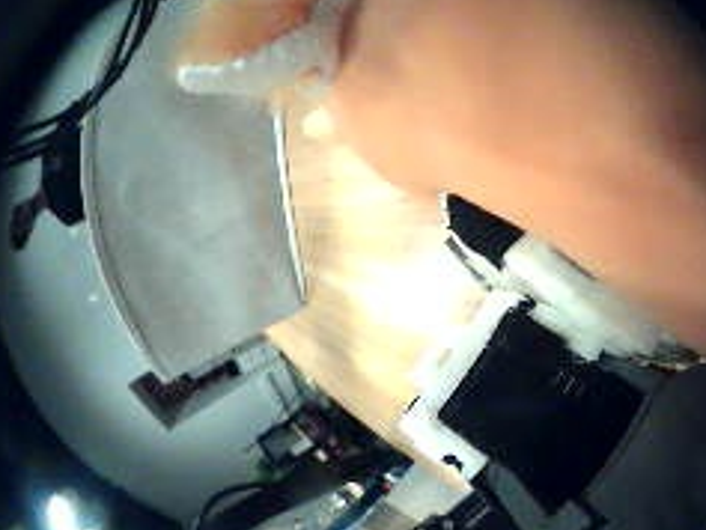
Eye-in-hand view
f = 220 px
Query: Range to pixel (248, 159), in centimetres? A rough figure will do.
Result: 17 centimeters
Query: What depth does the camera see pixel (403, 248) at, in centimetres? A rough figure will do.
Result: 12 centimeters
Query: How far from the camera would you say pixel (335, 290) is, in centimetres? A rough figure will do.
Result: 19 centimeters
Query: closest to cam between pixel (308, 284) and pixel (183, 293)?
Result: Pixel (183, 293)
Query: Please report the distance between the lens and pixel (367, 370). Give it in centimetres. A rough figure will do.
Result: 20 centimeters
